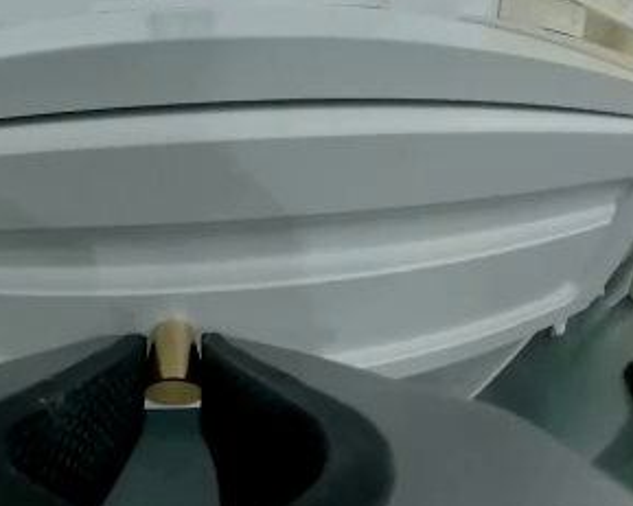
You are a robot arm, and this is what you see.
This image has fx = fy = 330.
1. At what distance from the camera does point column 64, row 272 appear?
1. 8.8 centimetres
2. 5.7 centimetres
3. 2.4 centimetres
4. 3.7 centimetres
1. 8.8 centimetres
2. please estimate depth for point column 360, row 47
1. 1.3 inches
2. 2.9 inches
2. 2.9 inches
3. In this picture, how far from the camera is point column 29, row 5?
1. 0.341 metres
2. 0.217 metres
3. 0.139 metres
1. 0.341 metres
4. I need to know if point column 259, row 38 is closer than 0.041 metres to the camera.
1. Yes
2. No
2. No
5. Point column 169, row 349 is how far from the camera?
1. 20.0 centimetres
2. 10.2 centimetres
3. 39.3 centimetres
2. 10.2 centimetres
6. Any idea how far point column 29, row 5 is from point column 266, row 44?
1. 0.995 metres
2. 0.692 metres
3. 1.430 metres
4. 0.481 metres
2. 0.692 metres
